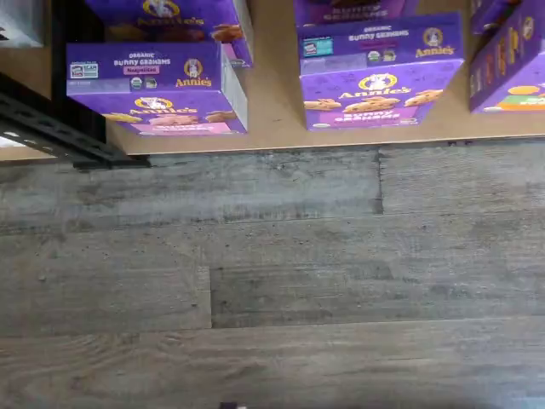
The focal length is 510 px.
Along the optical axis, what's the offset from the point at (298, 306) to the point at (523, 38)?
About -23.0 centimetres.
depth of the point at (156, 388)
About 69.6 centimetres.
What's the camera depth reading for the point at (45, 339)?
About 71.5 centimetres.
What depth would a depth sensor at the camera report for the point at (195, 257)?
About 70.8 centimetres.
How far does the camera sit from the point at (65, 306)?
About 71.7 centimetres.
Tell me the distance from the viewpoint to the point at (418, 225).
About 68.7 centimetres.
